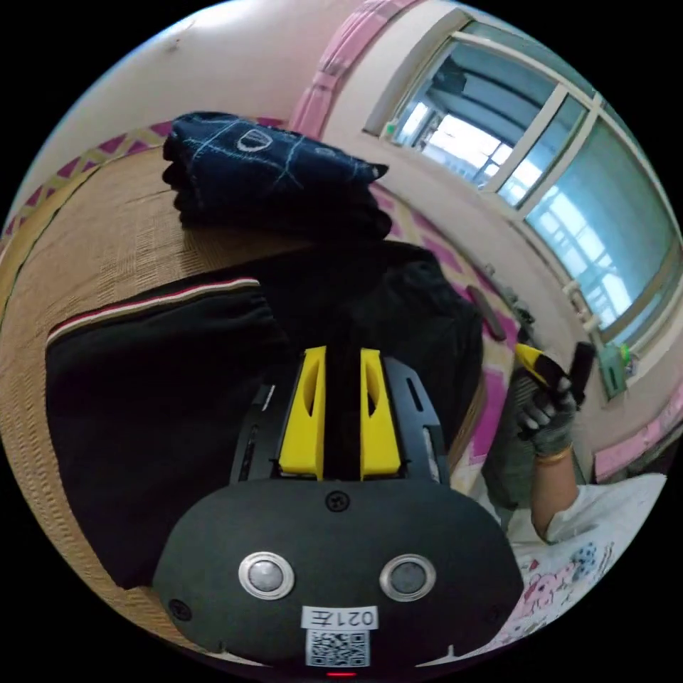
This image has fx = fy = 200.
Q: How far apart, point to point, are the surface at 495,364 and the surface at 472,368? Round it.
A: Roughly 24cm
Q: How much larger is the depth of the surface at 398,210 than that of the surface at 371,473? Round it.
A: Roughly 73cm
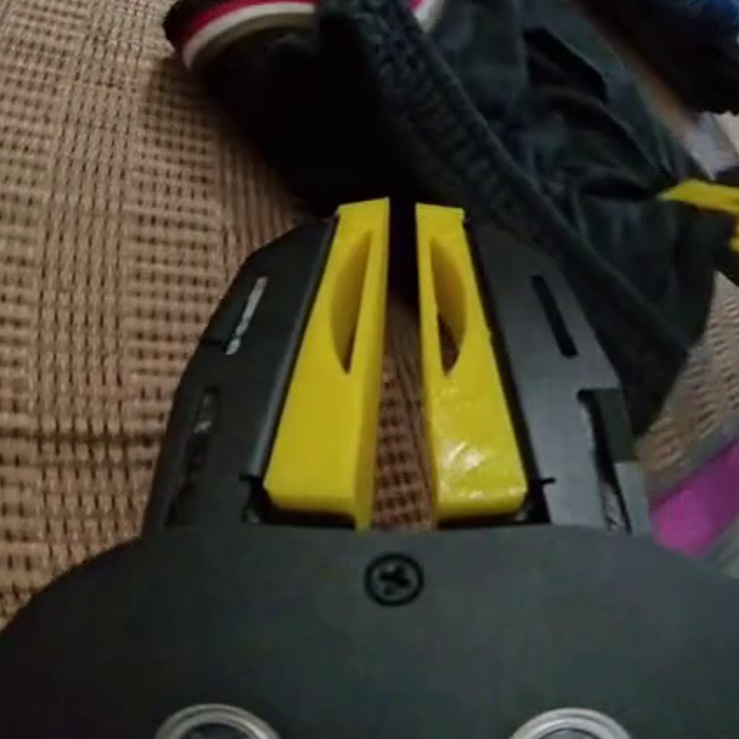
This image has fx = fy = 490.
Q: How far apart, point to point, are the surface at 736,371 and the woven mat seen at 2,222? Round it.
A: Roughly 53cm
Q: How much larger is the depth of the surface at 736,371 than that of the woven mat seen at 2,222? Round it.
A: Roughly 24cm
